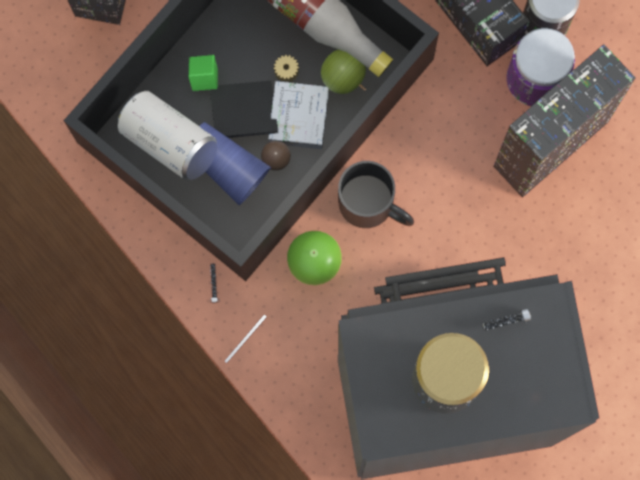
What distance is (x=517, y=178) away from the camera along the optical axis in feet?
7.33

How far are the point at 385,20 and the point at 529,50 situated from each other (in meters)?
0.20

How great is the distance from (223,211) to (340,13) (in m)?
0.31

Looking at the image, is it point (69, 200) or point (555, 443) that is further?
point (69, 200)

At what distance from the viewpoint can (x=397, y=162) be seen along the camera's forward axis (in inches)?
90.51

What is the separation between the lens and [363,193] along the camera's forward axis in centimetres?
228.7

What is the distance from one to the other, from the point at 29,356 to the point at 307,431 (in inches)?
23.01

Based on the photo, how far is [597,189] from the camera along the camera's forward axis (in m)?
2.29

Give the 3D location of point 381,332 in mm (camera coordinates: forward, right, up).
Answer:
(1862, 67, -101)

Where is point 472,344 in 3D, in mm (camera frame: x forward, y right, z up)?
(1748, 157, -108)

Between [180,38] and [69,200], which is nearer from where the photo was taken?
[180,38]

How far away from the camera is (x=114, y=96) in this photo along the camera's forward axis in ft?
7.41

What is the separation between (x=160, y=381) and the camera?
2965mm

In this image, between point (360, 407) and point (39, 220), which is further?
point (39, 220)

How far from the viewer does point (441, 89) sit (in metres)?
2.32

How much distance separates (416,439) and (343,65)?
60.8cm

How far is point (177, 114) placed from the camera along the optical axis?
2.18 m
